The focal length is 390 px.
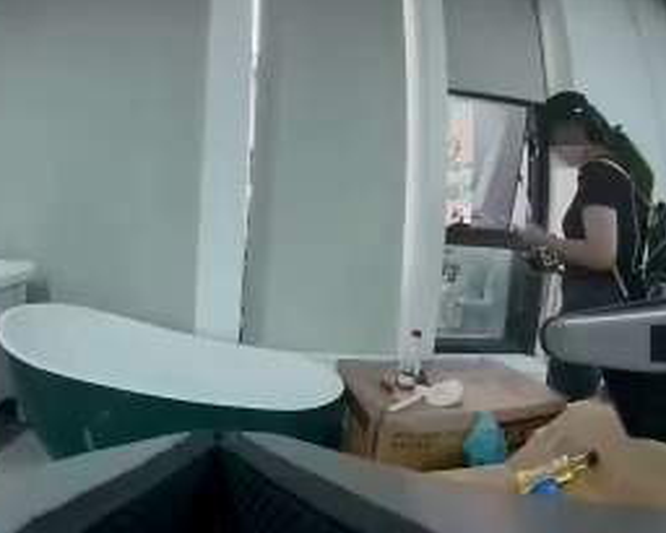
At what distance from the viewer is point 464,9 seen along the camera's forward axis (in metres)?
2.01

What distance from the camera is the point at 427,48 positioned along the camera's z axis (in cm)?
179.8

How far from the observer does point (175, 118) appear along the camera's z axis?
172.8cm

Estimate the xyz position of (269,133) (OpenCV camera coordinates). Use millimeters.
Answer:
(-293, -652, 1852)

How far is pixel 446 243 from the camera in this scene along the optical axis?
7.326 ft

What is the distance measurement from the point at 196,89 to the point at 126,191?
0.62m

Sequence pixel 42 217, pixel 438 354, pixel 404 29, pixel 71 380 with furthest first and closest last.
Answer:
pixel 438 354 > pixel 404 29 > pixel 42 217 > pixel 71 380

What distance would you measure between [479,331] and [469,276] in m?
0.35

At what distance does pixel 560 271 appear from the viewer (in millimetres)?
1499

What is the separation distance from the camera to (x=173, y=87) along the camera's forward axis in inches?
67.34

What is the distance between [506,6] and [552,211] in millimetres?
1200

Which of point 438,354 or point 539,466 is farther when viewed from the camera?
point 438,354

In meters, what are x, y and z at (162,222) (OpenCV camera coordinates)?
(-0.811, -0.213, 1.758)

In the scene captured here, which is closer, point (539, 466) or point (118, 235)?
point (539, 466)

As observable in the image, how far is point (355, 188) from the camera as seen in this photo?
1.97 metres

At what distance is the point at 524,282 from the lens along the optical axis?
240.4cm

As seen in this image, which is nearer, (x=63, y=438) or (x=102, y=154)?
(x=63, y=438)

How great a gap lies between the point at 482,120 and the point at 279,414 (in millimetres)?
1976

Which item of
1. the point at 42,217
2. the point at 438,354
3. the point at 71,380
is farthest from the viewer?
the point at 438,354

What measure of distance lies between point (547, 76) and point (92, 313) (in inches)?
108.01

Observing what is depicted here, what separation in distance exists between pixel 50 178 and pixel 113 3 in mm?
1020

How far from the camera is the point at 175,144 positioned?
1.74m

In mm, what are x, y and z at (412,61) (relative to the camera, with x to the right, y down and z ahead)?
(446, -1033, 1922)
